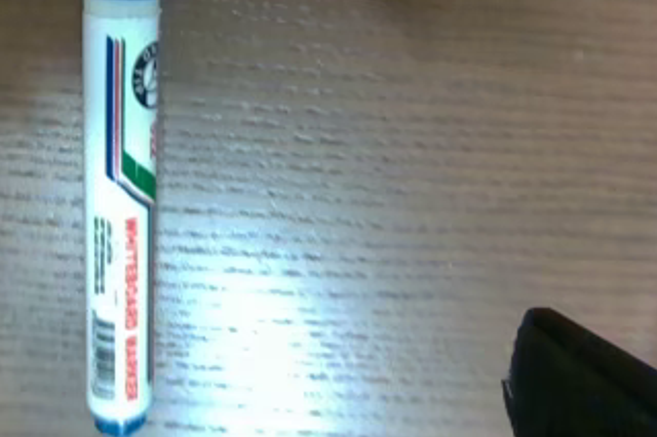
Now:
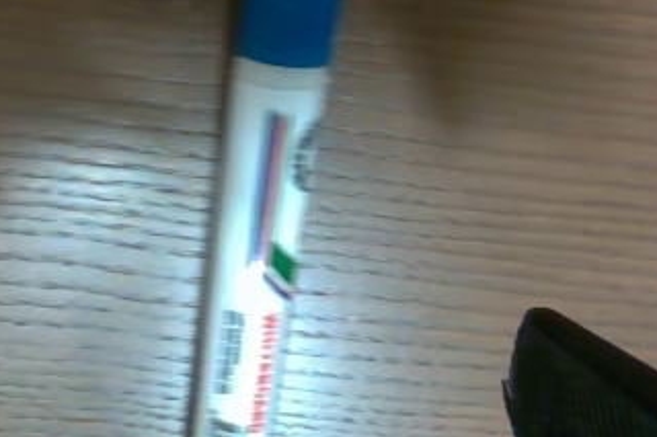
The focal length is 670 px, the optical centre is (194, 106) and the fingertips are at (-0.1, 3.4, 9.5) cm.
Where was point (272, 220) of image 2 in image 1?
[121, 136]
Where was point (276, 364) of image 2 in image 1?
[142, 262]
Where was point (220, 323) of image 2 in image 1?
[92, 228]
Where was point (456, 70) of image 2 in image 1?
[283, 2]
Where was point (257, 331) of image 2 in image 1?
[122, 234]
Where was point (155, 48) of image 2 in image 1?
out of view
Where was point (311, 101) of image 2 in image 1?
[147, 28]
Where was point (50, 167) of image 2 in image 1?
out of view
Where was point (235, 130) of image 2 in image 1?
[86, 58]
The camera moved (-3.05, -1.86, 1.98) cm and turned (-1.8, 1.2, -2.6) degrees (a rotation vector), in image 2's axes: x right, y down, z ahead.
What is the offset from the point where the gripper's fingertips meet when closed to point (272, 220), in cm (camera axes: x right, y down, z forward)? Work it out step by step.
In image 1: (121, 136)
Lens distortion: small
Corrected for the turn = (121, 136) rotated by (1.8, -1.2, 2.6) degrees = (106, 111)
Disparity in x = 106 - 272 = -166 px
Pixels from centre = 106 - 194 = -88 px
Depth = (focal length × move right - pixels from centre × move ahead) / disparity = (670 × (-3.05) - (-88) × 1.98) / (-166) = (-2043.5 - (-174.24)) / (-166) = -1869.26 / (-166) = 11.3 cm
Right of the camera = (x - centre x) × depth / focal length = (272 - 194) × 11.3 / 670 = 1.3 cm
Down from the camera = (y - centre y) × depth / focal length = (220 - 106) × 11.3 / 670 = 1.9 cm
From the fingertips = (right, down, depth) - fingertips = (1.3, 1.9, 11.3) - (-0.1, 3.4, 9.5) = (1.4, -1.5, 1.8) cm
Between the fingers? no
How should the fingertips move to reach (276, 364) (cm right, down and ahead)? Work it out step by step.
In image 1: (142, 262)
Lens distortion: small
Corrected for the turn = (142, 262) rotated by (1.8, -1.2, 2.6) degrees = (122, 237)
Disparity in x = 122 - 276 = -154 px
Pixels from centre = 122 - 194 = -72 px
Depth = (focal length × move right - pixels from centre × move ahead) / disparity = (670 × (-3.05) - (-72) × 1.98) / (-154) = (-2043.5 - (-142.56)) / (-154) = -1900.94 / (-154) = 12.3 cm
Right of the camera = (x - centre x) × depth / focal length = (276 - 194) × 12.3 / 670 = 1.5 cm
Down from the camera = (y - centre y) × depth / focal length = (364 - 106) × 12.3 / 670 = 4.7 cm
From the fingertips = (right, down, depth) - fingertips = (1.5, 4.7, 12.3) - (-0.1, 3.4, 9.5) = (1.6, 1.3, 2.8) cm
Between the fingers? no
